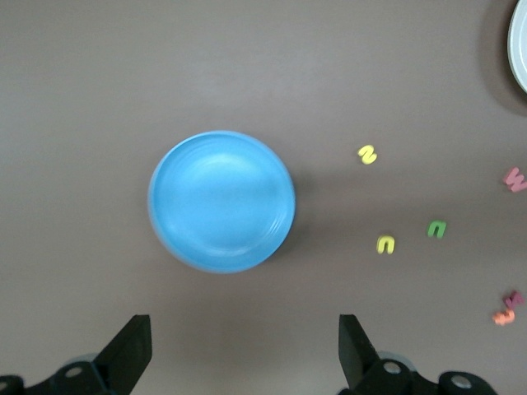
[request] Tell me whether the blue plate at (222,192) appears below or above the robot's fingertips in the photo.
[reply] above
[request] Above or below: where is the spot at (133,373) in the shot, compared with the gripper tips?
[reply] below
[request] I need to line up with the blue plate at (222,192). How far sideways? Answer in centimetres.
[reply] left 5.1 cm
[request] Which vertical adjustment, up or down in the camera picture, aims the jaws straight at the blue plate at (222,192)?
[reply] up
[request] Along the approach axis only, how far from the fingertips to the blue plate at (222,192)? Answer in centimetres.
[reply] 29.0 cm
